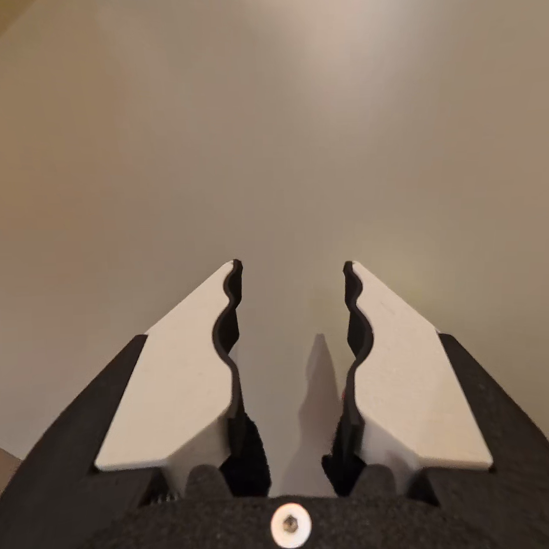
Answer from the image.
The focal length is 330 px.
> is the point at (69, 393) nearer to camera compared to the point at (72, 73)
Yep
> Please estimate how far the point at (140, 357) lies from the point at (508, 444). I need it in mm.
Straight line: 85 millimetres.
> Give the depth of the point at (140, 357) relative to the camera. I need it in mm.
86 millimetres, roughly.
> How much more distant than the point at (508, 444) is the point at (489, 136)? I need it in mm.
Roughly 183 millimetres farther from the camera.
